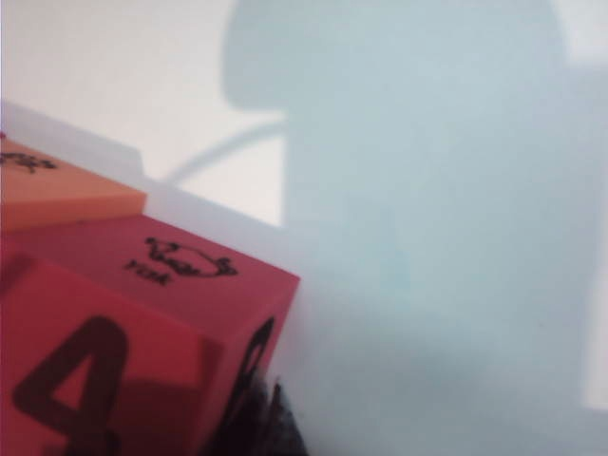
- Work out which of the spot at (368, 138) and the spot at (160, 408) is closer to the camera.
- the spot at (160, 408)
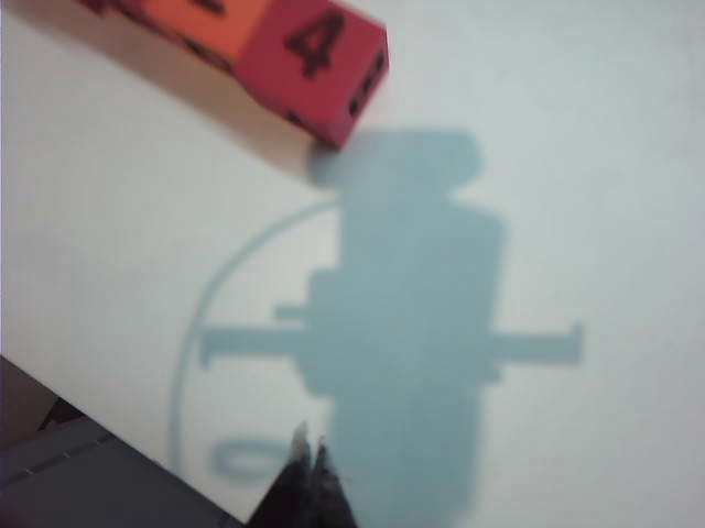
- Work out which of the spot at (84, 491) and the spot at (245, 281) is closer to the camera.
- the spot at (245, 281)
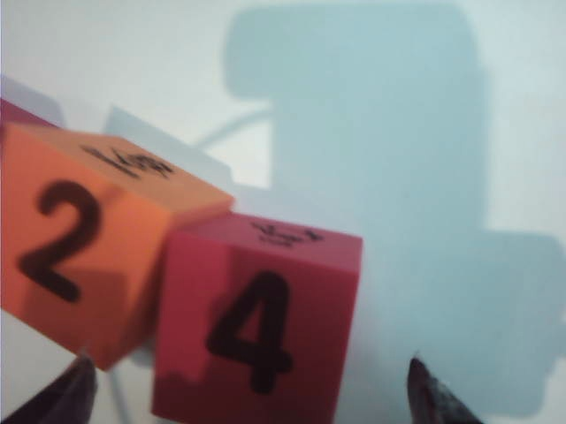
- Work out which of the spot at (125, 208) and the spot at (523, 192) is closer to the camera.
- the spot at (125, 208)
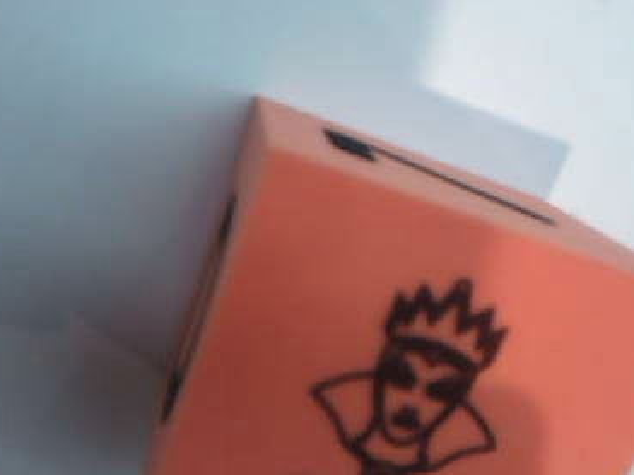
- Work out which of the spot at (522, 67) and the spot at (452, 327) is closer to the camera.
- the spot at (452, 327)
